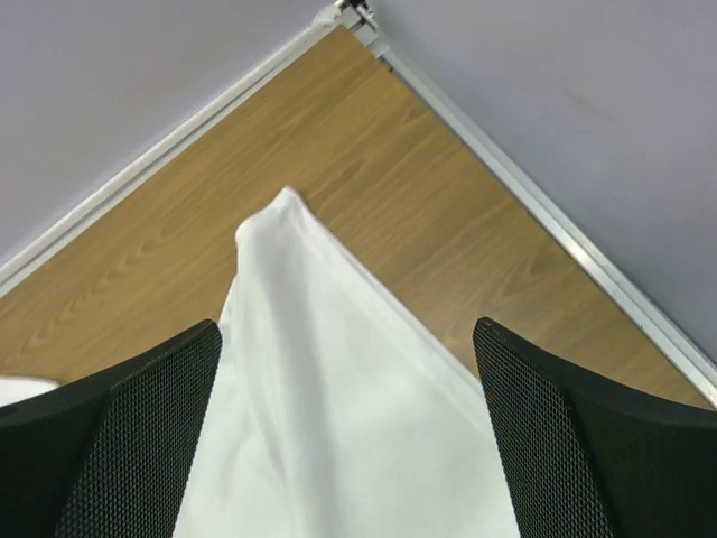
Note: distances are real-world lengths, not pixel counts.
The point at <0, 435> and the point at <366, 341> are 0.293 m apart.
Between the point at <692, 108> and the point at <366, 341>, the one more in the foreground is the point at <692, 108>.
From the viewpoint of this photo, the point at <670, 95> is 0.218 m away.
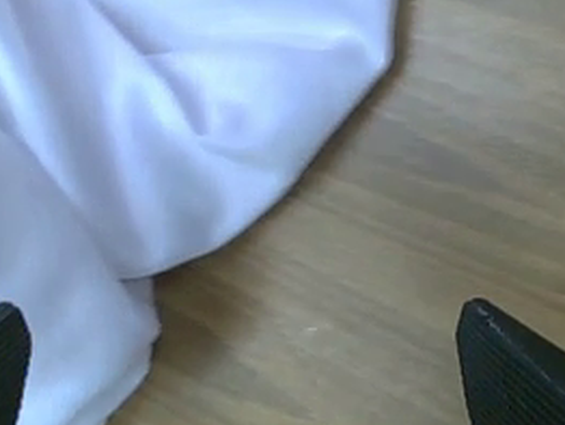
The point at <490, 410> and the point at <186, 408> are 0.144 m apart.
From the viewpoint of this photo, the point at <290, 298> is 0.239 m away.
